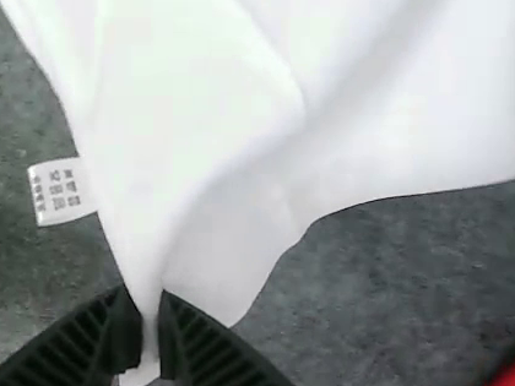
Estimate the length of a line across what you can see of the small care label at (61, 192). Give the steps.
Actual span ≈ 2.4 cm
Edge pixels: (55, 160), (67, 221)
Span in pixels = √((67 - 55)² + (221 - 160)²) = 62 px
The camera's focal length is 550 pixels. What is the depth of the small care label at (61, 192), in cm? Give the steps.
Distance = focal length · actual span / span in pixels = 550 · 2.4 / 62 = 21.3 cm
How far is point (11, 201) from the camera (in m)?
0.21
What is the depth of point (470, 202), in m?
0.19
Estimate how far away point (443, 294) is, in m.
0.21
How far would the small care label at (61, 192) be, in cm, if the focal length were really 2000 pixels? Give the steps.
Distance = focal length · actual span / span in pixels = 2000 · 2.4 / 62 = 77.4 cm
